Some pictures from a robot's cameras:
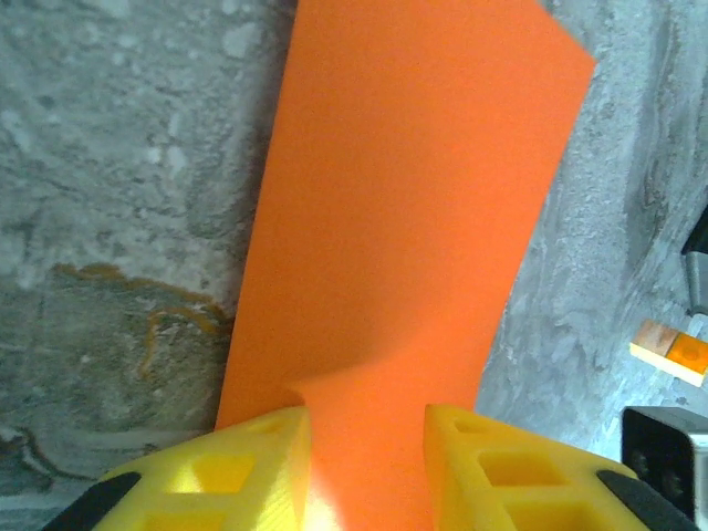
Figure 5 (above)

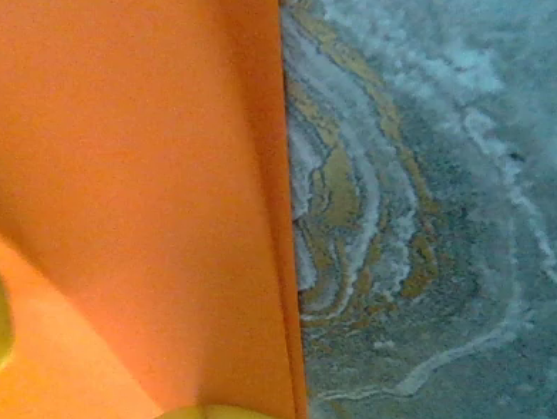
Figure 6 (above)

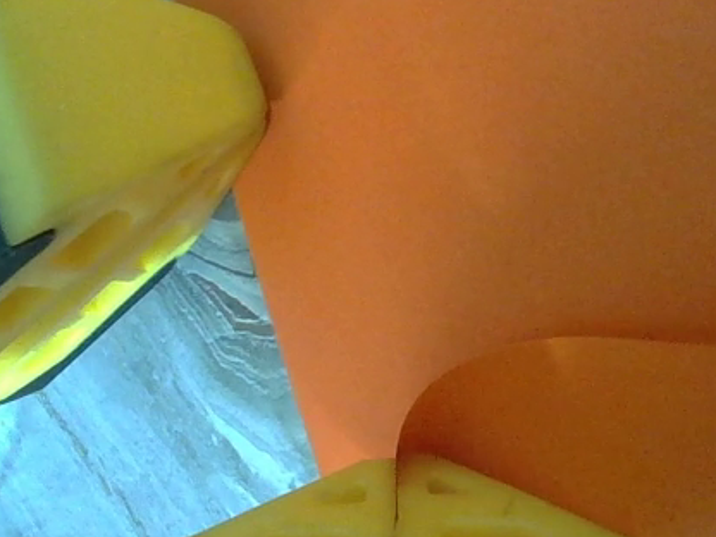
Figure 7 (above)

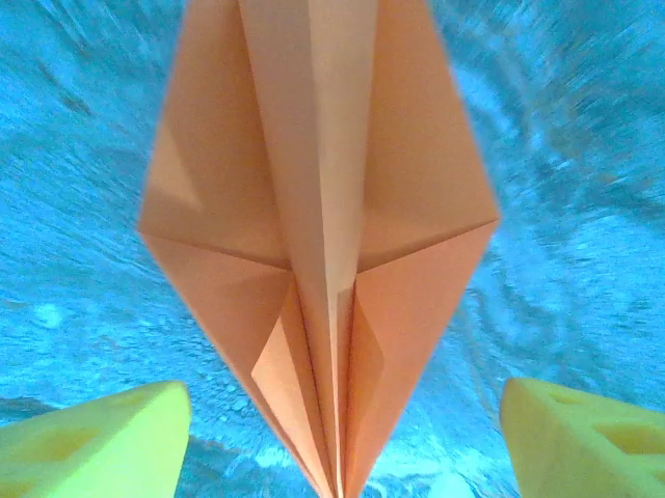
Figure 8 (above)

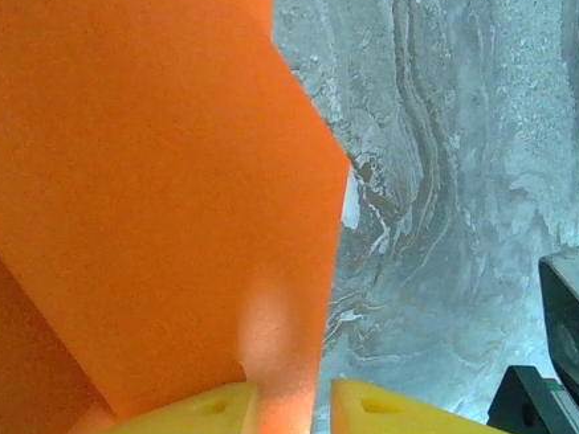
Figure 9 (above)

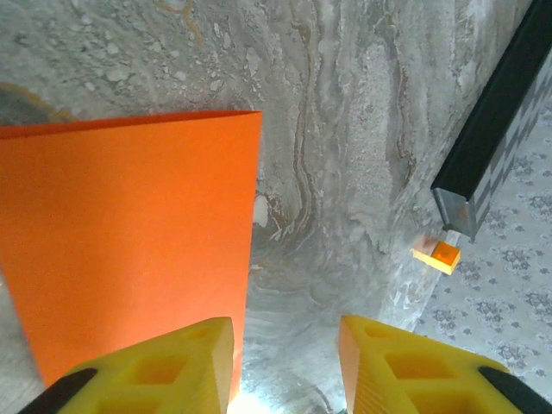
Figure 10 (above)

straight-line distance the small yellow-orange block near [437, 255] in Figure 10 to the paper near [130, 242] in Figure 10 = 0.508 metres
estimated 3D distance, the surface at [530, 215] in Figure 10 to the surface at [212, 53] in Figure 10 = 0.735 metres
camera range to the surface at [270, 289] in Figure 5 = 0.076 metres
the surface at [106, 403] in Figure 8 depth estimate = 0.078 metres
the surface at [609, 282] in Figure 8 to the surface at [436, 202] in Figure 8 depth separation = 0.033 metres
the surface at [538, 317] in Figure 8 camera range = 0.162 metres
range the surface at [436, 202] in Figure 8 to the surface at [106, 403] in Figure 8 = 0.101 metres
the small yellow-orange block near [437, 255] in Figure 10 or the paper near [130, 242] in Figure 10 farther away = The small yellow-orange block
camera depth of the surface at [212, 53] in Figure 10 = 0.128 metres
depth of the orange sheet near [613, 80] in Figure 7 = 0.060 metres
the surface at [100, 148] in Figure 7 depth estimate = 0.073 metres
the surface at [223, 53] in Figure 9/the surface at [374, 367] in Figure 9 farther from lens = The surface at [374, 367] in Figure 9
